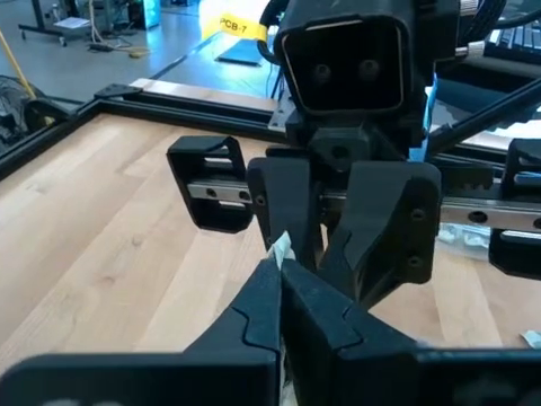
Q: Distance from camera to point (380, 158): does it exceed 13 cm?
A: yes
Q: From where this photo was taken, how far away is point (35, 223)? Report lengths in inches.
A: 14.7 in
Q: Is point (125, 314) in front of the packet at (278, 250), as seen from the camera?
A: no
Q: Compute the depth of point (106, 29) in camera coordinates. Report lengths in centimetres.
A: 476.2 cm
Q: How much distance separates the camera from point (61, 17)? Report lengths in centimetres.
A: 474.5 cm
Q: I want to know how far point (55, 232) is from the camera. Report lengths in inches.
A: 14.4 in
